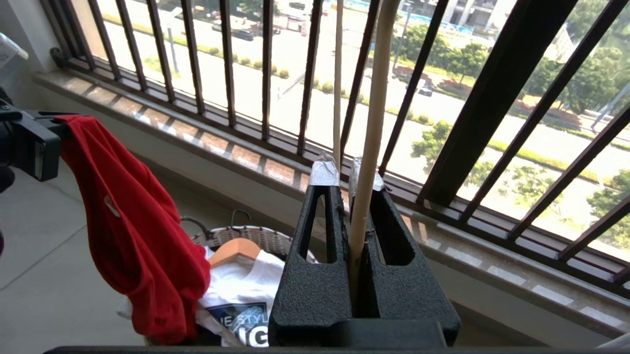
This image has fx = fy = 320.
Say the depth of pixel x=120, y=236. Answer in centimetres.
Roughly 41.4 centimetres.

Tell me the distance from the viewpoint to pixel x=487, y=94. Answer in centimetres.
Roughly 68.7 centimetres.

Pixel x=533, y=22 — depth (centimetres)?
Roughly 57.8 centimetres.

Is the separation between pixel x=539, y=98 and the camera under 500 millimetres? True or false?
False.

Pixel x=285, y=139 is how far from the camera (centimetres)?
Roughly 104.2 centimetres.

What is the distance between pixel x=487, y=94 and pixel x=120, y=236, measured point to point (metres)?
Roughly 0.727 metres.

